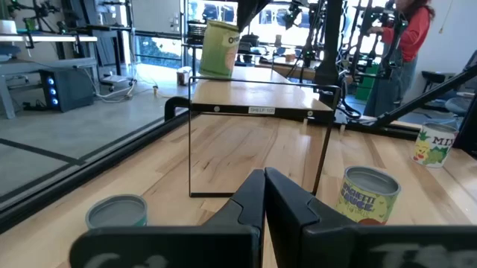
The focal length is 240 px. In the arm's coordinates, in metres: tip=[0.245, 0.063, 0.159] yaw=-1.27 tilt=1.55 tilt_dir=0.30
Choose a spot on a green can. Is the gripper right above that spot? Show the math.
Green can: pixel (220, 48)
Spot straight below the gripper: below the picture
Gap right in the picture ≈ -0.053 m
Gap up in the picture ≈ 0.364 m
Picture right, in the arm's axes = (cos(yaw), sin(yaw)) = (cos(-1.27), sin(-1.27)) = (0.296, -0.955)
Picture up, in the arm's axes = (-sin(yaw), cos(yaw)) = (0.955, 0.296)
Move = gap right · picture right + gap up · picture up = -0.053 · (0.296, -0.955) + 0.364 · (0.955, 0.296) = (0.332, 0.158) m
Target = tip + move = (0.245, 0.063) + (0.332, 0.158) = (0.577, 0.221) m
Length of the move = √(0.332² + 0.158²) = 0.368 m
Lined up (within 0.02 m)? 0.368 ≥ 0.02, so no
